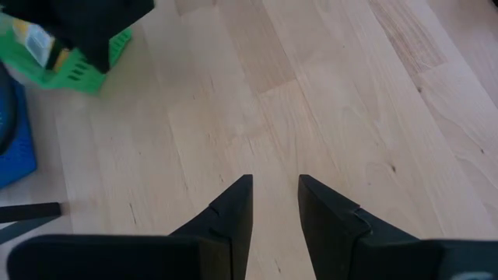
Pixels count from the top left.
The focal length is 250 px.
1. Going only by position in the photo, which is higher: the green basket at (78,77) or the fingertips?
The green basket at (78,77).
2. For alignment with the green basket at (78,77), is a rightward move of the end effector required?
No.
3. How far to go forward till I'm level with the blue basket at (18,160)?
15.2 cm.
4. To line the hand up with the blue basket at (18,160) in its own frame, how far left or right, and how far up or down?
Left: 26.6 cm, then down: 5.6 cm.
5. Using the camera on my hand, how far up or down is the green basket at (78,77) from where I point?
Up: 2.9 cm.
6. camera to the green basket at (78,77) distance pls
27.3 cm.
